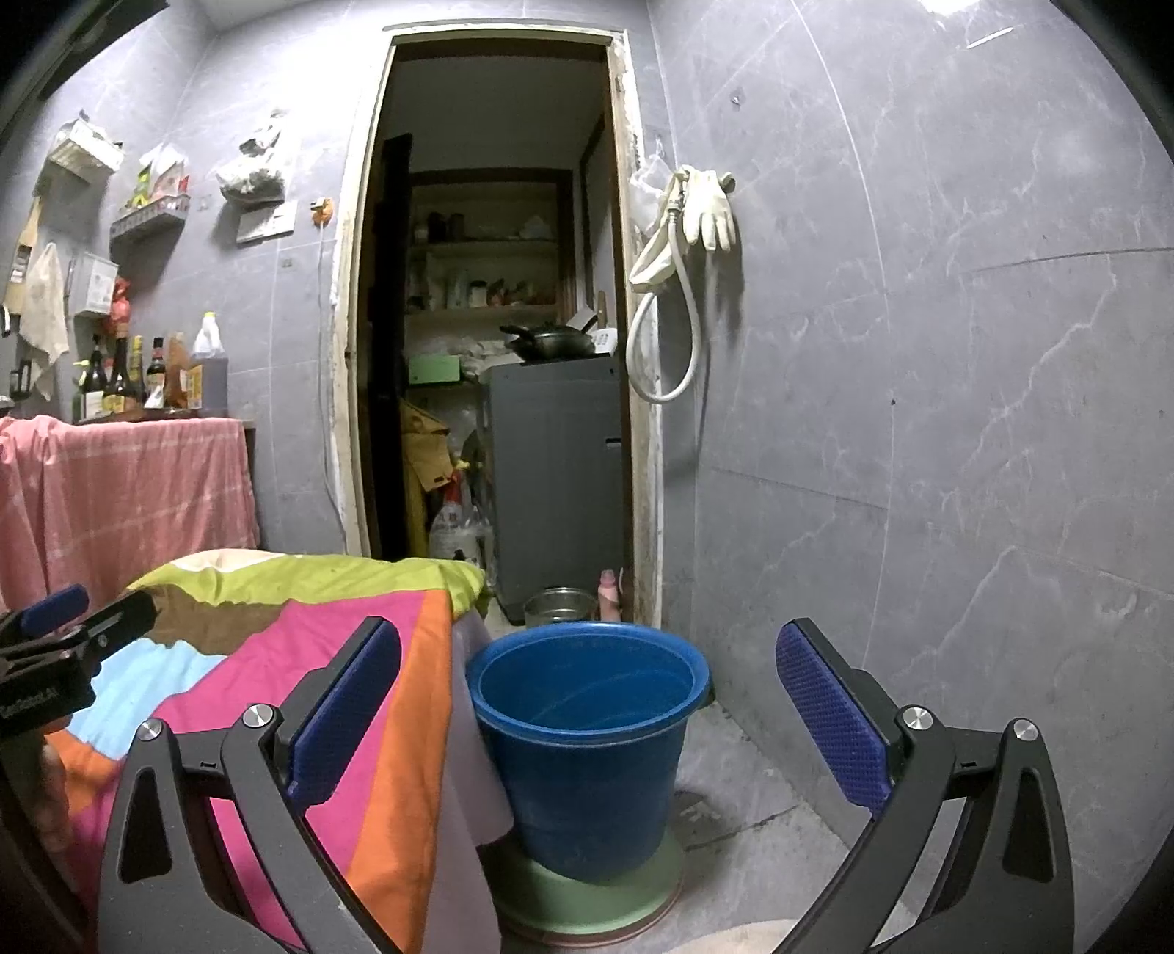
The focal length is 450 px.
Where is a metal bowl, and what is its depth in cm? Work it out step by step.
Location: (562, 606)
Edges: (524, 610), (596, 601)
Apparent size = sqrt((596 - 524)**2 + (610 - 601)**2) = 73 px
Real size ~ 22.0 cm
Distance = focal length * real size / apparent size = 450 * 22.0 / 73 = 135.6 cm
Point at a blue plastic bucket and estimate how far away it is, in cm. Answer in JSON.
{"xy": [588, 734], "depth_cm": 34.5}
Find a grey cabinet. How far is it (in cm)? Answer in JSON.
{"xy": [558, 470], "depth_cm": 140.6}
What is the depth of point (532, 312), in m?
2.188
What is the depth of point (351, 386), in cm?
91.8
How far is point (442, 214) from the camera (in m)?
2.001
